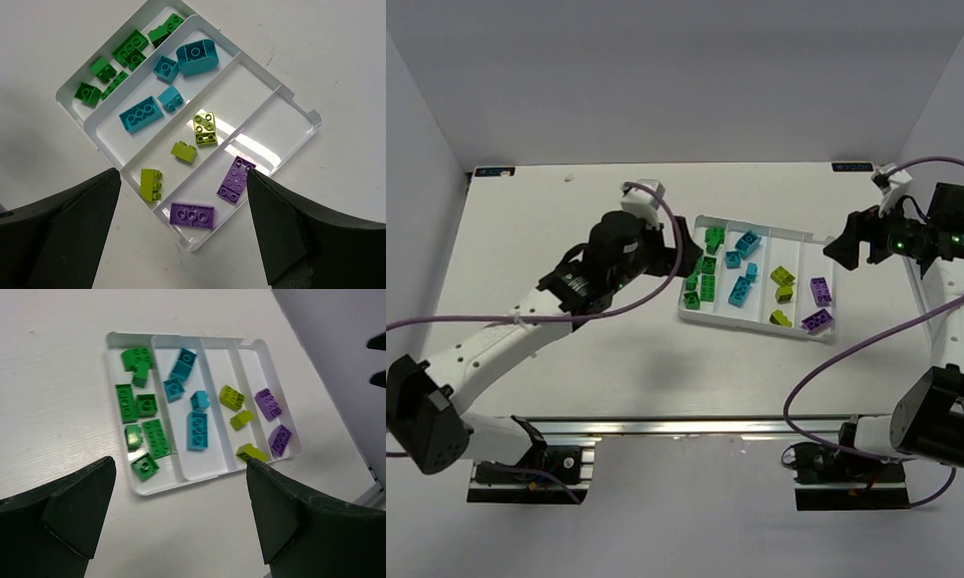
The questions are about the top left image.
Q: please estimate depth for the lime bricks seen at column 205, row 128
Give it in mm. A rough figure will do. Use a full sentence.
A: The camera is separated from the lime bricks seen at column 205, row 128 by 358 millimeters.
Q: How far ahead along the tool axis is the purple bricks seen at column 191, row 215 from the TCP? Give it in mm. A rough figure will do. Use a full sentence.
A: Counting only the direction the gripper points, the purple bricks seen at column 191, row 215 is ahead of the jaw tips by 59 millimeters.
Q: How far do I shift left or right to line up with the lime bricks seen at column 205, row 128? Give it in mm. A rough figure will do. Use a full sentence.
A: The horizontal offset in the image from the tool tip to the lime bricks seen at column 205, row 128 is 24 millimeters right.
